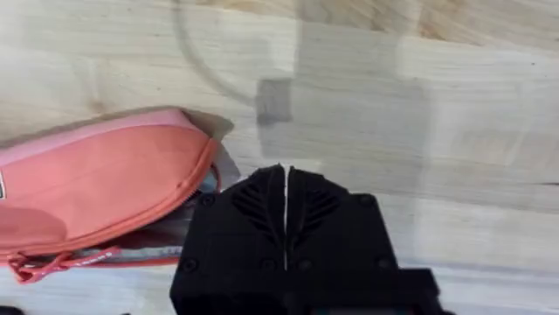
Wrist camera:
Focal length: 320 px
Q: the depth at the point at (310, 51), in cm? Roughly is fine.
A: 23 centimeters
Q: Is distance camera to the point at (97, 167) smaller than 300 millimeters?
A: yes
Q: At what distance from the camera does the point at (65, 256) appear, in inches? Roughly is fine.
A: 8 inches
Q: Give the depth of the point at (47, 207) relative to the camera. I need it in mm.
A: 219 millimeters
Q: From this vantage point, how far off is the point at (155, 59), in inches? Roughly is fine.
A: 9 inches
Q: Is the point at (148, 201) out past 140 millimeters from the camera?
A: yes
